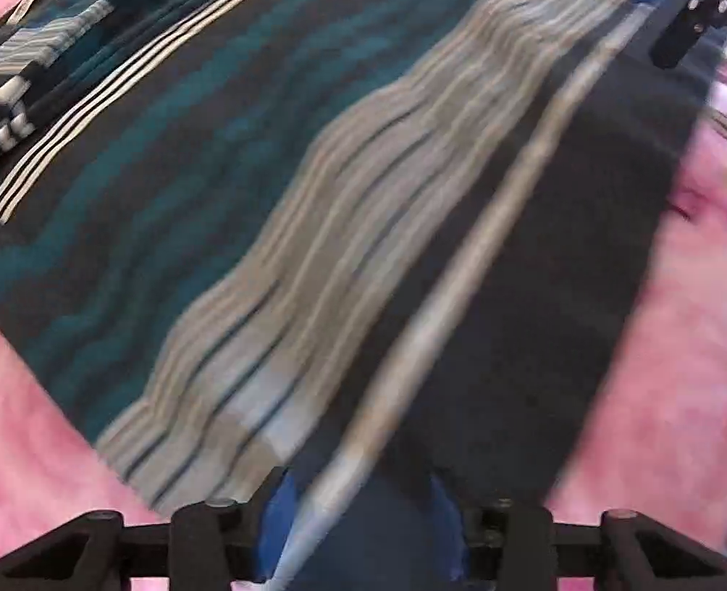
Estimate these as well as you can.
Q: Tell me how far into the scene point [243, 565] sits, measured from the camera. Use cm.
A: Approx. 8.2 centimeters
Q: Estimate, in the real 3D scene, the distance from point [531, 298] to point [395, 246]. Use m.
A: Approx. 0.055 meters
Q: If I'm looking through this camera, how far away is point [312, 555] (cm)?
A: Approx. 15.8 centimeters
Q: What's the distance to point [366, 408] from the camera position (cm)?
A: Approx. 18.0 centimeters
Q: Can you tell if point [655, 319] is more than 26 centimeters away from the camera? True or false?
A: False
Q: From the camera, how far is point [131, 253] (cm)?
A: Approx. 22.4 centimeters
